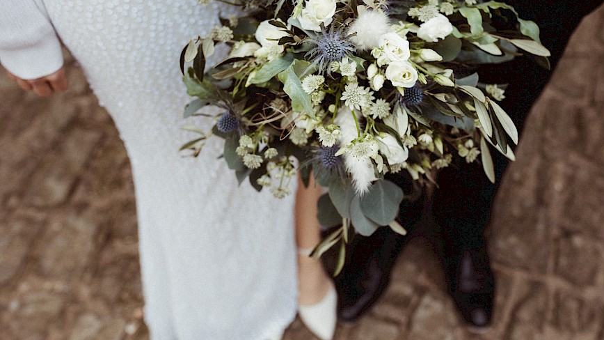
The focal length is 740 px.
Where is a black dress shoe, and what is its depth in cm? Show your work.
Position in the image: (367, 272)
Endpoints: (342, 319), (390, 229)
Size in pixels = sqrt((390 - 342)^2 + (319 - 229)^2) = 102 px
True size ≈ 19.4 cm
Depth = focal length * true size / size in pixels = 740 * 19.4 / 102 = 140.7 cm
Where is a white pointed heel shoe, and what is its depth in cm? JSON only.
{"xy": [320, 311], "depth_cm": 139.2}
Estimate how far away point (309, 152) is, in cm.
91.0
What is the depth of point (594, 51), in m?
1.79
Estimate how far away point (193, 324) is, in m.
1.32
